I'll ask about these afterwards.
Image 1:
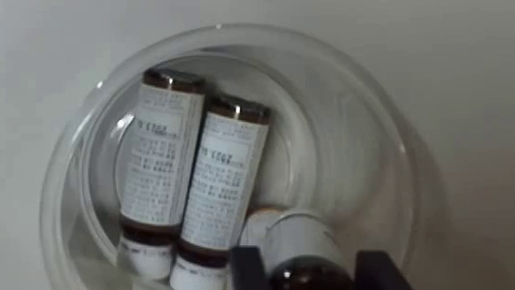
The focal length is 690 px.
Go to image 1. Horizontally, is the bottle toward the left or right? left
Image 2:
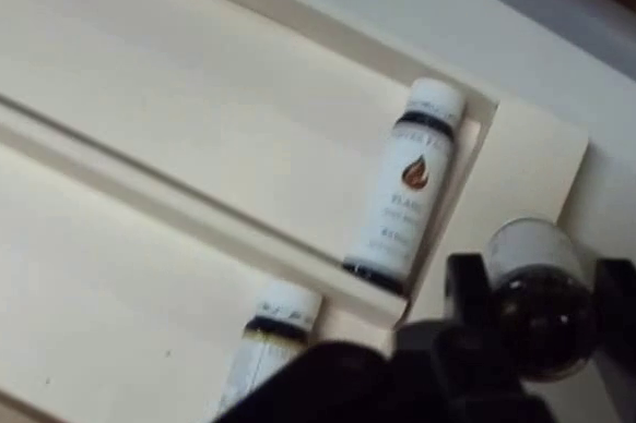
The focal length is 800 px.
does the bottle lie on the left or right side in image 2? right
